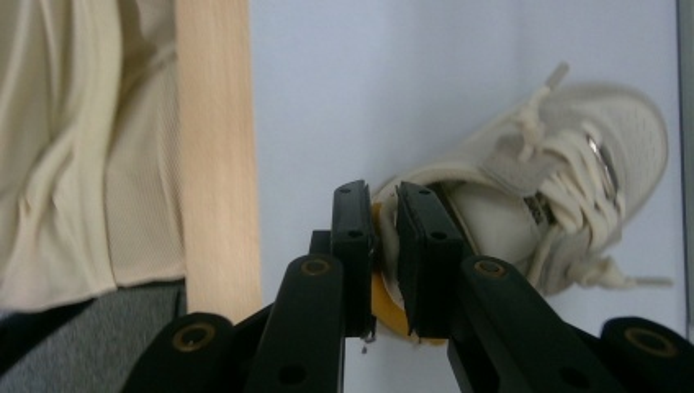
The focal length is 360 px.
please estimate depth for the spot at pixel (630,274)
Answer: 0.185 m
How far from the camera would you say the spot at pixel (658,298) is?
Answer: 0.186 m
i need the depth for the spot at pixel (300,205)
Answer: 0.177 m
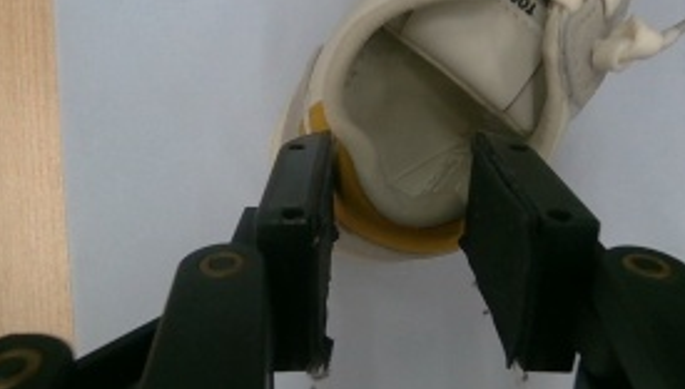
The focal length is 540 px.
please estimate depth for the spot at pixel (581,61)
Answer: 0.117 m
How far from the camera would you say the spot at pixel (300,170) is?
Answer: 0.089 m
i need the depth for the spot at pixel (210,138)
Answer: 0.163 m
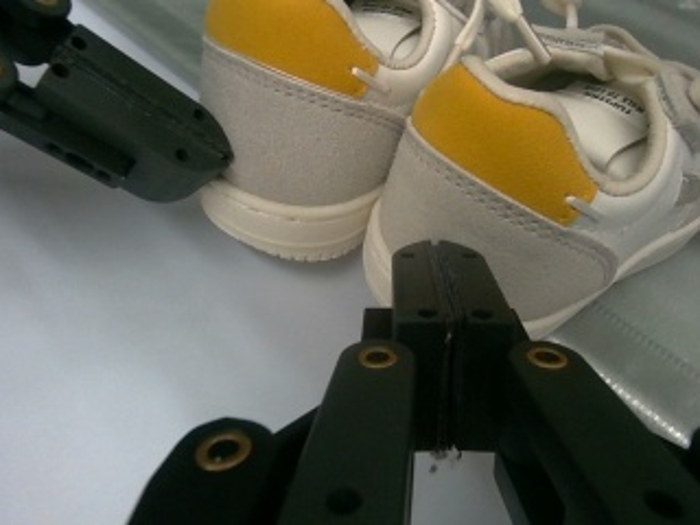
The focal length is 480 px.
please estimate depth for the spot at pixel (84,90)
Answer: 0.105 m
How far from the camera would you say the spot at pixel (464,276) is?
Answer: 0.089 m
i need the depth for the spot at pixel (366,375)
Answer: 0.067 m
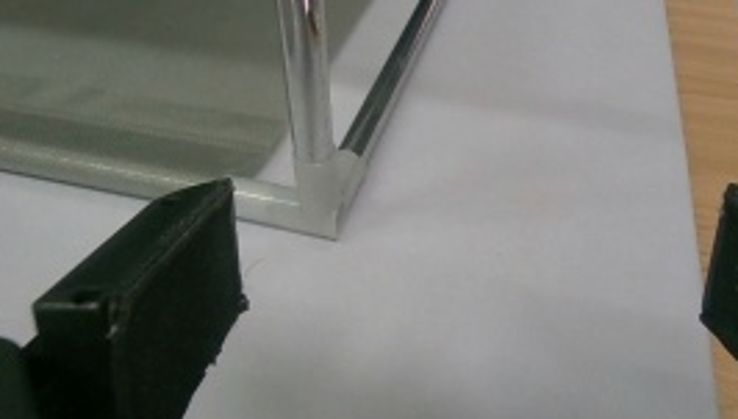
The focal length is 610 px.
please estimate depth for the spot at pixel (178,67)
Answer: 0.234 m
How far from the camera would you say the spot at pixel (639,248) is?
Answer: 0.166 m
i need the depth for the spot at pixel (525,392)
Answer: 0.135 m
